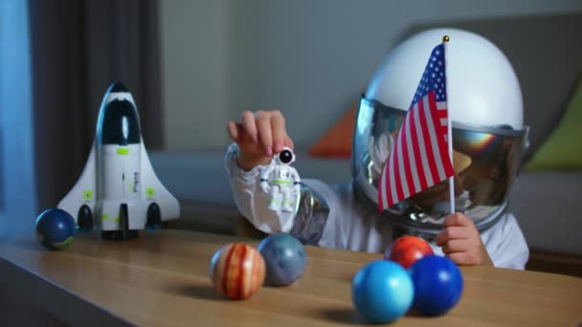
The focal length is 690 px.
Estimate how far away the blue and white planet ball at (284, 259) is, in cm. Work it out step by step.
Endpoints: (281, 233), (281, 286)
Real span ≈ 6.0 cm
Span in the image = 286 - 233 = 53 px
Distance = focal length * real span / span in the image = 690 * 6.0 / 53 = 78.1 cm
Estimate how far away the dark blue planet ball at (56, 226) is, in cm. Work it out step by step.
Endpoints: (55, 208), (55, 249)
Real span ≈ 6.1 cm
Span in the image = 249 - 208 = 41 px
Distance = focal length * real span / span in the image = 690 * 6.1 / 41 = 102.7 cm
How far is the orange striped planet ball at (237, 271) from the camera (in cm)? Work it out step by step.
Endpoints: (238, 242), (237, 300)
Real span ≈ 6.0 cm
Span in the image = sqrt((238 - 237)^2 + (300 - 242)^2) = 58 px
Distance = focal length * real span / span in the image = 690 * 6.0 / 58 = 71.4 cm
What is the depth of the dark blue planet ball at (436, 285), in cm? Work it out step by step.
Endpoints: (437, 255), (437, 316)
Real span ≈ 5.9 cm
Span in the image = 316 - 255 = 61 px
Distance = focal length * real span / span in the image = 690 * 5.9 / 61 = 66.7 cm
